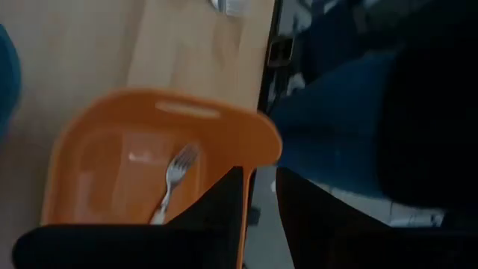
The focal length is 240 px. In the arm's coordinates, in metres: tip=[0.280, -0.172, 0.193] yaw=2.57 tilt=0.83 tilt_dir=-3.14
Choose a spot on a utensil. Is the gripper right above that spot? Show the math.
Utensil: at (181, 163)
Going straight down, the gripper lands at: (122, 164)
Offset right in the image ~ 0.069 m
Offset up in the image ~ -0.001 m
Image right, in the arm's axes = (cos(yaw), sin(yaw)) = (cos(2.57), sin(2.57)) = (-0.841, 0.541)
Image up, in the arm's axes = (-sin(yaw), cos(yaw)) = (-0.541, -0.841)
Move = offset right * image right + offset up * image up = 0.069 * (-0.841, 0.541) + (-0.001) * (-0.541, -0.841) = (-0.057, 0.038) m
Target = tip + move = (0.280, -0.172) + (-0.057, 0.038) = (0.223, -0.134) m
Length of the move = sqrt((-0.057)**2 + 0.038**2) = 0.069 m
Lined up (within 0.02 m)? 0.069 >= 0.02, so no
